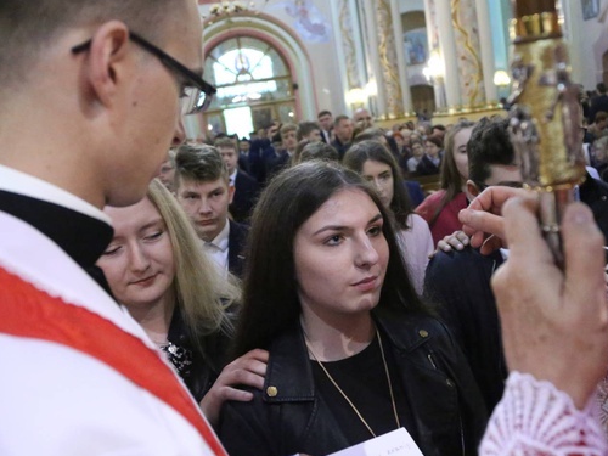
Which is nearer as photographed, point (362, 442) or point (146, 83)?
point (146, 83)

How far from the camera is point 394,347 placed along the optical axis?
202 centimetres

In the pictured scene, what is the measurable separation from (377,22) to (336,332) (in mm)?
15138

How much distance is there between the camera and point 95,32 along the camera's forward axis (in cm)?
106

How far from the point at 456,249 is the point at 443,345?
715 mm

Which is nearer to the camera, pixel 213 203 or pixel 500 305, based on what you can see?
pixel 500 305

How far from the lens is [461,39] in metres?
11.0

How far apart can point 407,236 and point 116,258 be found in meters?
1.83

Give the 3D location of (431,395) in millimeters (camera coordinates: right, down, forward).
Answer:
(363, 479, 1935)

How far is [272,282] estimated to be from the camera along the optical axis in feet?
6.79

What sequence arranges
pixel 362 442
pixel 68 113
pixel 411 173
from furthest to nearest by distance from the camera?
pixel 411 173 → pixel 362 442 → pixel 68 113

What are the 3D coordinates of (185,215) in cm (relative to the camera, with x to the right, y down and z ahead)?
(-42, -4, 251)

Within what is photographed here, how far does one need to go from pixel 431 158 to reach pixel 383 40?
811 centimetres

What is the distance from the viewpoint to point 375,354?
80.0 inches

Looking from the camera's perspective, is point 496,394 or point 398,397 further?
point 496,394

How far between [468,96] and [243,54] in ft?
40.7

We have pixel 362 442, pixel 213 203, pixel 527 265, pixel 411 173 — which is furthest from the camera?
pixel 411 173

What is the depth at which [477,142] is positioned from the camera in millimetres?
2991

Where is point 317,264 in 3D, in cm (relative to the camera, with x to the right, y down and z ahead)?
(4, 11, 199)

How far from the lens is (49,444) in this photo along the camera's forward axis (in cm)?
81

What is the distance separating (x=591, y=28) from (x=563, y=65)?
16911 millimetres

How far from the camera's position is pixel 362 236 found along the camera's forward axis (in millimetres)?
2039

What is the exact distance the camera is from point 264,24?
70.4ft
